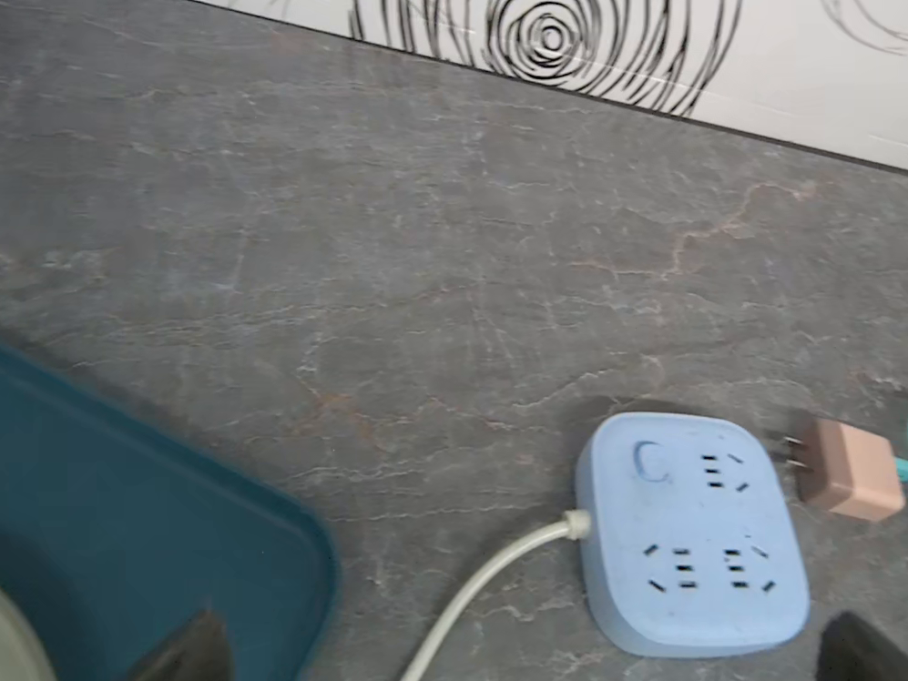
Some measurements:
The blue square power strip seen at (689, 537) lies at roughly 11 inches from the camera.
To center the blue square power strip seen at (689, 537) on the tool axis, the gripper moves 3 inches to the right and 5 inches down.
